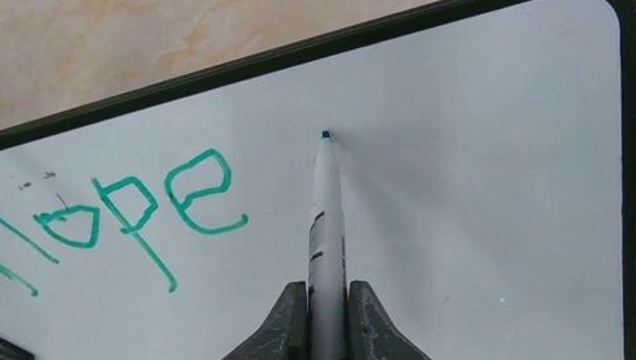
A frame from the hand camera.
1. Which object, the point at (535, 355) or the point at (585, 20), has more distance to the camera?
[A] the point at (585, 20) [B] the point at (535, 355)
B
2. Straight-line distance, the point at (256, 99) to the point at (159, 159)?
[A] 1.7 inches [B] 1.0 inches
A
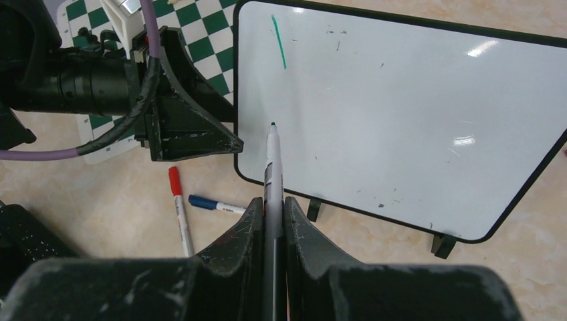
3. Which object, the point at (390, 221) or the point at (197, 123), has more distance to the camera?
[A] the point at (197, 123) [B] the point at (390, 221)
B
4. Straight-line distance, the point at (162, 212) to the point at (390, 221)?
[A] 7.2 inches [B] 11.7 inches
B
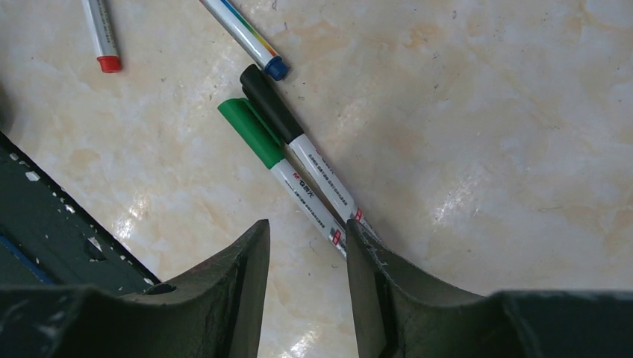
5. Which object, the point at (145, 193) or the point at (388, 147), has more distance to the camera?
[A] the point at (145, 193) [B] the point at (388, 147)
A
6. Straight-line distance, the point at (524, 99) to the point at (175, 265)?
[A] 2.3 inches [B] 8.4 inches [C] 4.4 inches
B
